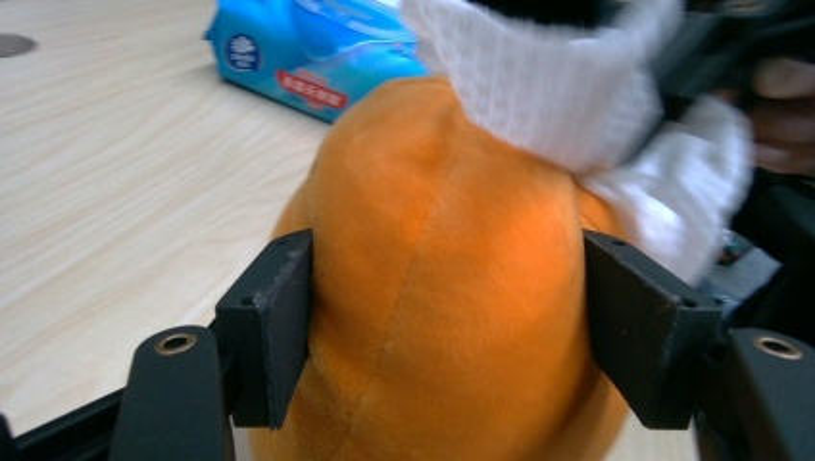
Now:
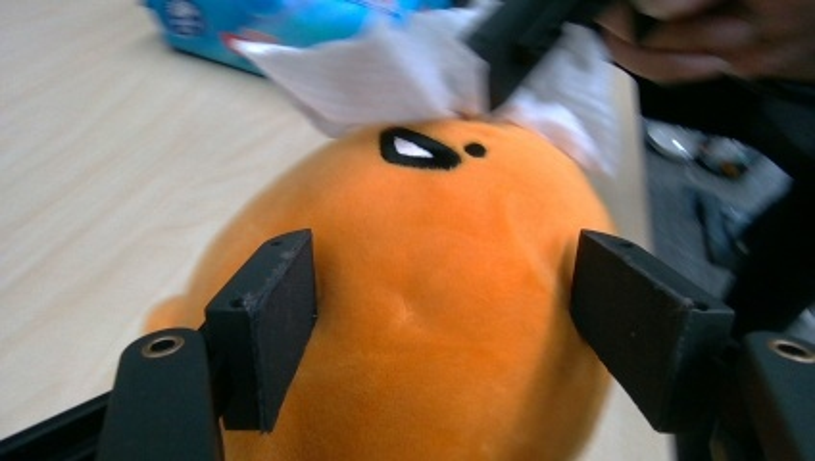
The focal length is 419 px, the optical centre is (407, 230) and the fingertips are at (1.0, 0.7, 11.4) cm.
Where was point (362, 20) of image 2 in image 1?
[412, 70]
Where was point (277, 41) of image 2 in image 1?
[329, 83]
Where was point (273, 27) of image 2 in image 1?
[326, 69]
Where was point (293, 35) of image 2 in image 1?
[344, 78]
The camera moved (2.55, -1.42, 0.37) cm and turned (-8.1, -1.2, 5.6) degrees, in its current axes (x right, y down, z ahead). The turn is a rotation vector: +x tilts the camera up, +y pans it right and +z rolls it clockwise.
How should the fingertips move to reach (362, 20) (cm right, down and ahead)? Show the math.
Match in image 1: (412, 70)
Lens distortion: small
Corrected for the turn = (412, 70) rotated by (8.1, 1.2, -5.6) degrees = (402, -2)
Shift in x = 402 - 362 = 40 px
Pixels from centre = 402 - 407 = -5 px
Depth = (focal length * move right - pixels from centre * move ahead) / shift = (419 * 2.55 - (-5) * 0.37) / 40 = (1068.45 - (-1.85)) / 40 = 1070.3 / 40 = 26.8 cm
Right of the camera ≈ -2.9 cm
Down from the camera ≈ -13.6 cm
Offset = (right, down, depth) - fingertips = (-2.9, -13.6, 26.8) - (1.0, 0.7, 11.4) = (-3.9, -14.3, 15.4) cm
Between the fingers? no
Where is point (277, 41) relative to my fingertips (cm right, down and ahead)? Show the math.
Match in image 1: (329, 83)
Lens distortion: small
Corrected for the turn = (329, 83) rotated by (8.1, 1.2, -5.6) degrees = (316, 22)
Shift in x = 316 - 277 = 39 px
Pixels from centre = 316 - 407 = -91 px
Depth = (focal length * move right - pixels from centre * move ahead) / shift = (419 * 2.55 - (-91) * 0.37) / 39 = (1068.45 - (-33.67)) / 39 = 1102.12 / 39 = 28.3 cm
Right of the camera ≈ -8.8 cm
Down from the camera ≈ -12.9 cm
Offset = (right, down, depth) - fingertips = (-8.8, -12.9, 28.3) - (1.0, 0.7, 11.4) = (-9.8, -13.6, 16.9) cm
Between the fingers? no
